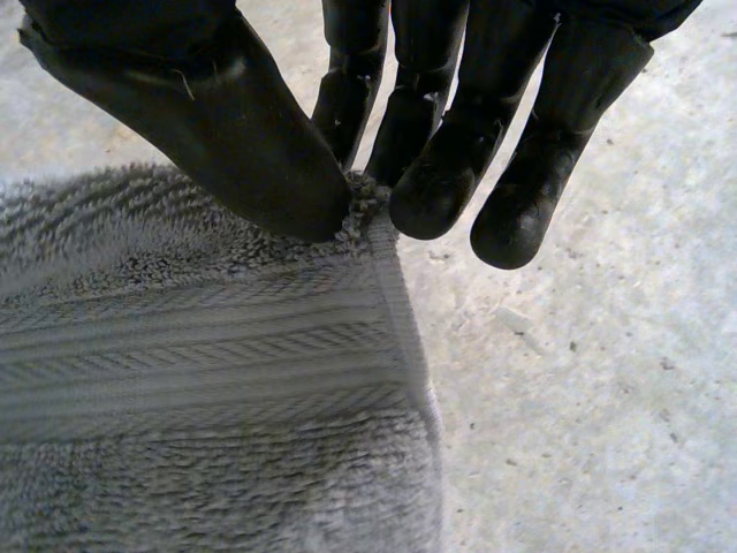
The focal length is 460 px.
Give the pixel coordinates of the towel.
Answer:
(206, 403)

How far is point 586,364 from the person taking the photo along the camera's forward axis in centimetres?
52.0

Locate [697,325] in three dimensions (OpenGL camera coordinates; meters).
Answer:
(0.385, -0.061, -0.519)

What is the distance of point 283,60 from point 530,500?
0.634m

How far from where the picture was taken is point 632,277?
53.7 cm

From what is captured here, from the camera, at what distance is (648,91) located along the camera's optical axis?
58.8cm

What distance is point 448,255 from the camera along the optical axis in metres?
0.562

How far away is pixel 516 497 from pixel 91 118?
0.726 m

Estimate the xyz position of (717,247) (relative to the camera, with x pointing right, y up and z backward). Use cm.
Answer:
(42.2, 3.1, -53.6)

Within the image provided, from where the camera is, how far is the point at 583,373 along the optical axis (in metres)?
0.519

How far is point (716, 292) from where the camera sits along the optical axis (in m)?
0.525

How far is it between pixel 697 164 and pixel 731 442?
0.329 m

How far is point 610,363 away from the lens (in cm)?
51.8

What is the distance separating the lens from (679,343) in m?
0.516

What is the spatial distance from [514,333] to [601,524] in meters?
0.220
